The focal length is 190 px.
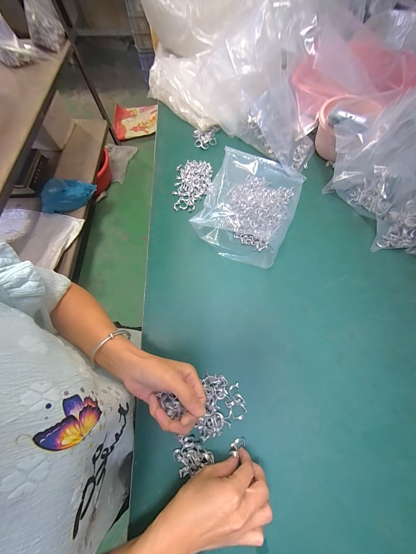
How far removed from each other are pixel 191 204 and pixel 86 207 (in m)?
0.91

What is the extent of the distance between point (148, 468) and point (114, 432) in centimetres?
13.1

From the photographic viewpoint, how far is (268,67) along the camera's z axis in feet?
1.56

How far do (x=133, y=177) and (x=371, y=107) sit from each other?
1.38 m

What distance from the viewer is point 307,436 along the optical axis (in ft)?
1.00

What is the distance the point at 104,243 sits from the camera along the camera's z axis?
1.25 metres

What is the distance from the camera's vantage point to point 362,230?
1.464 feet

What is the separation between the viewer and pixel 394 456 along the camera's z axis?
11.79 inches

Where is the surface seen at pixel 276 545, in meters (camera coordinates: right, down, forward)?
(0.091, 0.360, 0.261)

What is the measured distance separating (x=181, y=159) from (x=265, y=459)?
647 millimetres

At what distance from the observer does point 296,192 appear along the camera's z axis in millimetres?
479

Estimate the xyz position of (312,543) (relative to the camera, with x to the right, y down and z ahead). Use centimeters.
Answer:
(14.1, 36.0, 26.2)

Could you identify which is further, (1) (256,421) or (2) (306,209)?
(2) (306,209)

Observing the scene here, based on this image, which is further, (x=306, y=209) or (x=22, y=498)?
(x=306, y=209)

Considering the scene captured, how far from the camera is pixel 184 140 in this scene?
541 mm

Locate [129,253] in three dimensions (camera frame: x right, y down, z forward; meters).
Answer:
(-0.496, -0.150, 1.231)

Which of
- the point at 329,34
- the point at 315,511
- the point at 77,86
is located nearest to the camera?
the point at 315,511

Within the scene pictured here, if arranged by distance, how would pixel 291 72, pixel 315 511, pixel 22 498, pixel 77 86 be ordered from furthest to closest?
pixel 77 86, pixel 291 72, pixel 315 511, pixel 22 498

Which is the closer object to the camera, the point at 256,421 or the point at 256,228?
the point at 256,421

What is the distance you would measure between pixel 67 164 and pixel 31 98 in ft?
1.32

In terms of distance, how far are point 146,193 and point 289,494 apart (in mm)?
1417

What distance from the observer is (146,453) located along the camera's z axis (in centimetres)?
29.1

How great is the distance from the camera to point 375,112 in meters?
0.38
